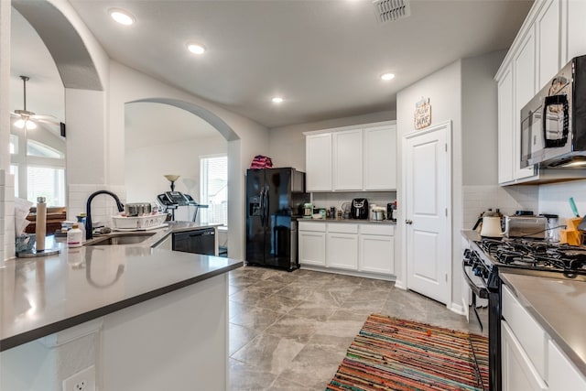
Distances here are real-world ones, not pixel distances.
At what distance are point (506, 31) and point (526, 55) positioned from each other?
67 centimetres

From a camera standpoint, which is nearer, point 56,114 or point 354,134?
point 354,134

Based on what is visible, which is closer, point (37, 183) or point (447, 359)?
point (447, 359)

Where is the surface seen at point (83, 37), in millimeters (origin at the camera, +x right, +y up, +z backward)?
(-1683, 1274, -2080)

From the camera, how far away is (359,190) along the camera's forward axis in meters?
4.18

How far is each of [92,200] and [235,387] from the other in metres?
2.08

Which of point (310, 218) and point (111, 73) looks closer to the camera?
point (111, 73)

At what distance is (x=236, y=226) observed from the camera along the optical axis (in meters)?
4.62

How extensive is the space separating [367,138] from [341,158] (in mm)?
514

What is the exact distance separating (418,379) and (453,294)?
1.31 metres

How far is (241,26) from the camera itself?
2184mm

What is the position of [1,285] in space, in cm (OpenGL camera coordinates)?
(-99, -30, -87)

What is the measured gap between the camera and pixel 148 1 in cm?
190

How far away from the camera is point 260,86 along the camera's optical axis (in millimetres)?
3365

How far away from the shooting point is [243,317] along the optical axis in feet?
8.46

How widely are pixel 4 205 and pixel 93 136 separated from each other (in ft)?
4.99

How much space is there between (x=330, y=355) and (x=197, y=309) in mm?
1327

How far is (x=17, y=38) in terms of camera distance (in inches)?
99.2

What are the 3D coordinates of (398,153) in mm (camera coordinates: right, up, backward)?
(1415, 564, -3461)

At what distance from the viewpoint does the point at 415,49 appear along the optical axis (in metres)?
2.52

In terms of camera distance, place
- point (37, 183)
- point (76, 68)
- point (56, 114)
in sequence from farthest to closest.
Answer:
point (37, 183), point (56, 114), point (76, 68)

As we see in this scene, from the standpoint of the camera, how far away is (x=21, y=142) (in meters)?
6.24

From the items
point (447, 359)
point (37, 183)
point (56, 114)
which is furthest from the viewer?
point (37, 183)
